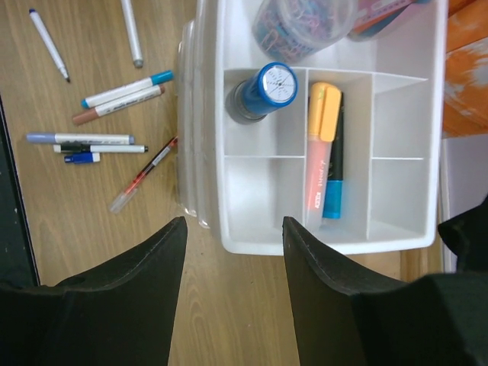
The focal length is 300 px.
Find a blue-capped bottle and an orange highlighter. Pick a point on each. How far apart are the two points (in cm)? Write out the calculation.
Blue-capped bottle: pixel (271, 89), depth ≈ 18.2 cm
Orange highlighter: pixel (324, 94), depth ≈ 22.7 cm
Gap across the image ≈ 4.5 cm
Depth gap = 22.7 − 18.2 = 4.5 cm
Total distance = √(gap across the image² + depth gap²) = √(4.5² + 4.5²) = 6.4 cm
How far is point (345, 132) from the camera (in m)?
0.247
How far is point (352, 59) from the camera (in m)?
0.272
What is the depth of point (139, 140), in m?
0.408
